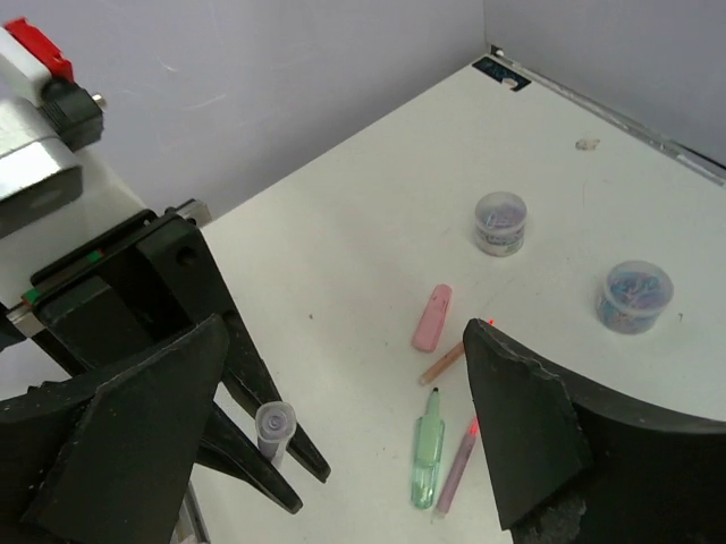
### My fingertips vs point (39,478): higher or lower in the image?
The fingertips are higher in the image.

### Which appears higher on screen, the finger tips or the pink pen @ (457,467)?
The finger tips are higher in the image.

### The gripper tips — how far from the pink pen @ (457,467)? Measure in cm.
Estimated at 33.7 centimetres.

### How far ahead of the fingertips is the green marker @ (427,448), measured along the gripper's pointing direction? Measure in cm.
About 6.4 centimetres along the axis.

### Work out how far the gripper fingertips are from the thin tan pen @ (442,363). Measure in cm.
35.3 centimetres from the fingertips.

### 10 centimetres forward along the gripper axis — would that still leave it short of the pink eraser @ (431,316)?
yes

